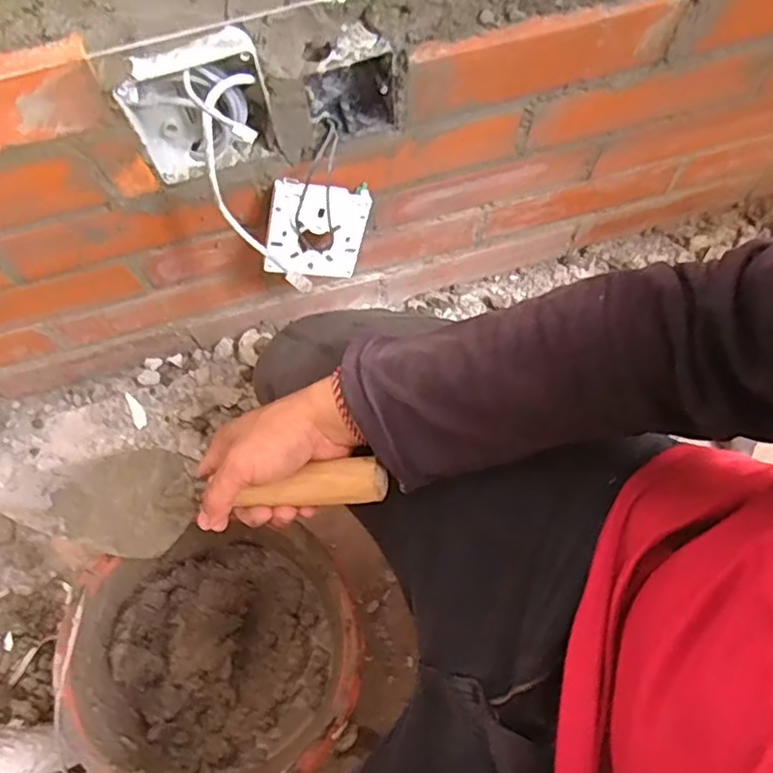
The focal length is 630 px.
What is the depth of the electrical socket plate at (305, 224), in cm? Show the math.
Edges: (267, 223), (364, 236)
Actual size ≈ 9.1 cm
Size in pixels = sqrt((364 - 267)^2 + (236 - 223)^2) = 98 px
Depth = focal length * actual size / size in pixels = 630 * 9.1 / 98 = 58.5 cm
